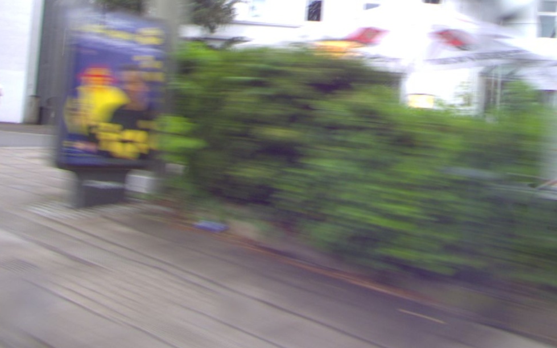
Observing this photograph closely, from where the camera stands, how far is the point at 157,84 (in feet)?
23.8

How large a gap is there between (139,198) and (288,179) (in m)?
2.73

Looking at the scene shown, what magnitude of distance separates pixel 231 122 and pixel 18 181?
4.04 meters

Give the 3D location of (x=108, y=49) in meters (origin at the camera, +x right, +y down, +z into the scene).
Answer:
(-1.94, -1.39, 6.69)

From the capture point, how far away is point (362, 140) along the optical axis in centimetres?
482

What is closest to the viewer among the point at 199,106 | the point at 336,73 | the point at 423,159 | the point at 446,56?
the point at 423,159

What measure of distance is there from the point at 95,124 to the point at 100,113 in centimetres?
14

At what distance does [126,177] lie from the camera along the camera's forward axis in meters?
7.01

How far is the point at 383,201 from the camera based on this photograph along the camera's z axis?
4.82 meters

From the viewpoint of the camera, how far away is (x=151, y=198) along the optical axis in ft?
24.6

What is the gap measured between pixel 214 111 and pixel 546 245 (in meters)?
3.51

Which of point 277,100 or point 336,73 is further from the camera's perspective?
point 277,100

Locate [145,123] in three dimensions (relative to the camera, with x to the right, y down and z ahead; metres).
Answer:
(-1.63, -0.61, 7.20)

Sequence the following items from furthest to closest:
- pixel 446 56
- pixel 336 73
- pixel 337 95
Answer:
1. pixel 446 56
2. pixel 337 95
3. pixel 336 73

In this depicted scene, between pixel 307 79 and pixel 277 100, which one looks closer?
pixel 307 79

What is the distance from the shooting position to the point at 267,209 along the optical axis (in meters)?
6.23

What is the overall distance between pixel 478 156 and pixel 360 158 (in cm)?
100

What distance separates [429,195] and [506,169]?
653 mm

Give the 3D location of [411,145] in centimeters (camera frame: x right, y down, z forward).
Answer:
(115, -23, 479)

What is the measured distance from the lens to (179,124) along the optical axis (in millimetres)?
6778

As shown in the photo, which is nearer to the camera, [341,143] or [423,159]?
[423,159]

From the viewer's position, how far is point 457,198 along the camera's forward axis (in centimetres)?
451

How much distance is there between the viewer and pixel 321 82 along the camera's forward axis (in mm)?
5293
